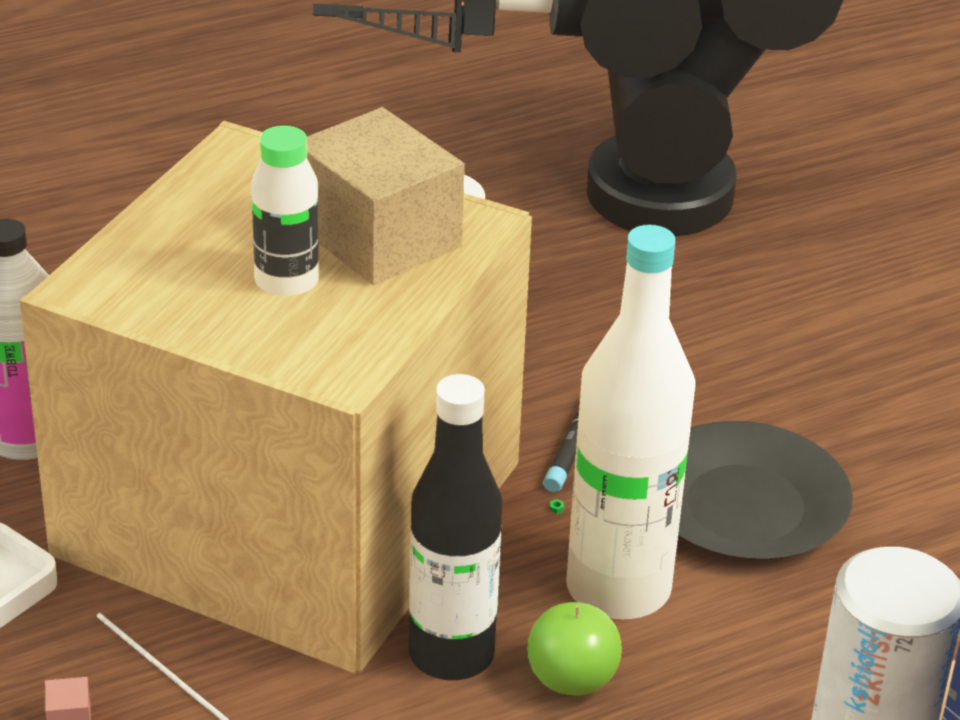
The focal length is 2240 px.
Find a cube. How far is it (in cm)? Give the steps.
Location: (67, 699)
Opposite edges: (45, 698), (89, 698)
Apparent size = 89 − 45 = 44 px
Real size ≈ 2.9 cm
Depth = focal length × real size ÷ apparent size = 2240 × 2.9 ÷ 44 = 147.6 cm
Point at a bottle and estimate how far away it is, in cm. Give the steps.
Location: (285, 214)
Opposite edges: (282, 126), (287, 295)
Apparent size = √((287 − 282)² + (295 − 126)²) = 169 px
Real size ≈ 11.6 cm
Depth = focal length × real size ÷ apparent size = 2240 × 11.6 ÷ 169 = 153.8 cm
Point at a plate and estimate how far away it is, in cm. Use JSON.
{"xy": [760, 491], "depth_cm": 169.7}
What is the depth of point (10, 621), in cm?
156.7
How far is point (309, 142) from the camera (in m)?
1.52
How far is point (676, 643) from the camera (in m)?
1.57
